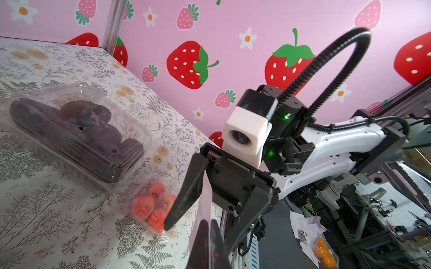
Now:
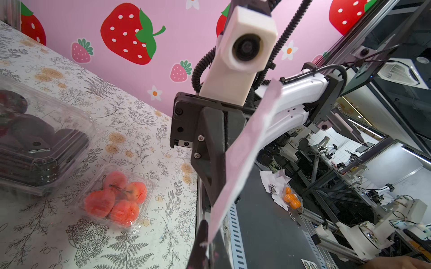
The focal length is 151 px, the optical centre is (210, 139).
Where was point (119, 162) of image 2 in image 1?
[161, 172]
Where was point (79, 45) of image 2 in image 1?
[149, 68]
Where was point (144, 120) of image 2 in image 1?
[186, 137]
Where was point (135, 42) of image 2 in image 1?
[191, 71]
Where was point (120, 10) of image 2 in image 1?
[185, 46]
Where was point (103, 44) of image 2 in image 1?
[166, 70]
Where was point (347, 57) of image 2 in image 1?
[416, 108]
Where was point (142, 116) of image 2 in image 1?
[185, 133]
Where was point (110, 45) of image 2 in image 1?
[171, 71]
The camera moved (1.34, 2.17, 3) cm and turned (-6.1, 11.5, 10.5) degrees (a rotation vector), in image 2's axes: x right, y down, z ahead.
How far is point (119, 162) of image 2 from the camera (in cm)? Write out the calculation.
In image 1: (161, 172)
Lens distortion: small
Without the rotation = (161, 172) rotated by (6.1, -11.5, -10.5) degrees = (132, 169)
Parallax in x = 132 − 119 = 13 px
Pixels from centre = 132 − 210 = -78 px
Depth = (focal length × move right − pixels from centre × move ahead) / parallax = (151 × 1.34 − (-78) × 3) / 13 = (202.34 − (-234)) / 13 = 436.34 / 13 = 33.6 cm
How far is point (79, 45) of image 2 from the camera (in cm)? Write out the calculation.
In image 1: (149, 68)
Lens distortion: small, but non-square pixels can throw off triangulation
Depth by eye ≈ 53.0 cm
